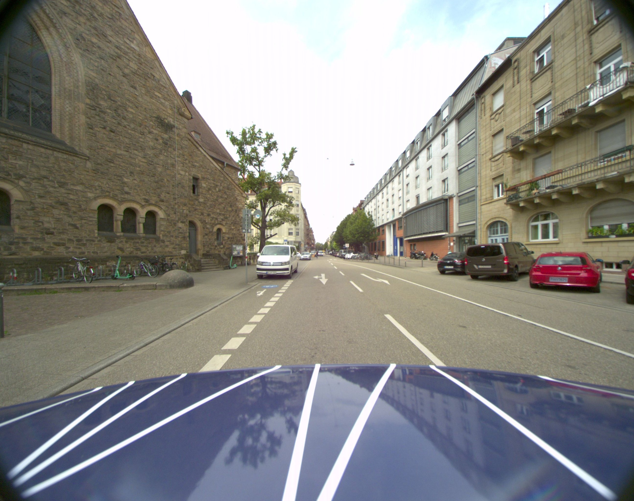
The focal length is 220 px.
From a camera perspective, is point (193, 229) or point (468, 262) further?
point (193, 229)

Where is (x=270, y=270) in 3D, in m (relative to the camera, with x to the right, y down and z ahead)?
(-2.50, 0.91, 11.60)

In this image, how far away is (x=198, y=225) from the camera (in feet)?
55.9

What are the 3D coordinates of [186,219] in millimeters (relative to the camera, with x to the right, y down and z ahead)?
(-8863, -2252, 14959)

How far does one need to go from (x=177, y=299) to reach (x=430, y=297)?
892 cm

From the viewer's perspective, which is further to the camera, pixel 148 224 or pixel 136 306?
pixel 148 224

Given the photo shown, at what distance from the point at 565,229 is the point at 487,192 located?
24.8 feet

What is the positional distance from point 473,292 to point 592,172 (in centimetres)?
989

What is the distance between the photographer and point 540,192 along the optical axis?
13.5 metres

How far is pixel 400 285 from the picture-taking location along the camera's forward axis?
10722 millimetres

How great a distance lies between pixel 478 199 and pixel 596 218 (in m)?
9.29

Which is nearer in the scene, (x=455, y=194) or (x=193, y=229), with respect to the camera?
(x=193, y=229)

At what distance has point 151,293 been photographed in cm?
839

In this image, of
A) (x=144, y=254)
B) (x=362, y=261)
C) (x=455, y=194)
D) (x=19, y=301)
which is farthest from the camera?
(x=362, y=261)

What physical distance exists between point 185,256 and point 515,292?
17772mm

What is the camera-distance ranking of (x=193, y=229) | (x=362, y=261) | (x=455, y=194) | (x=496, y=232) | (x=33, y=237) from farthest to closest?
(x=362, y=261)
(x=455, y=194)
(x=496, y=232)
(x=193, y=229)
(x=33, y=237)

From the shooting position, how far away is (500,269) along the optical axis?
10.4 m

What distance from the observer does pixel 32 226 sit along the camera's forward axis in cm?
904

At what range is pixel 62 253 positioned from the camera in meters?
9.83

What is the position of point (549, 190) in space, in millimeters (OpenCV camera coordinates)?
(13522, -3624, 13002)

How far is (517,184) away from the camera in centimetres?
1590

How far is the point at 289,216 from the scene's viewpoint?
133 ft

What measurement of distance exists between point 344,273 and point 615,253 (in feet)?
44.8
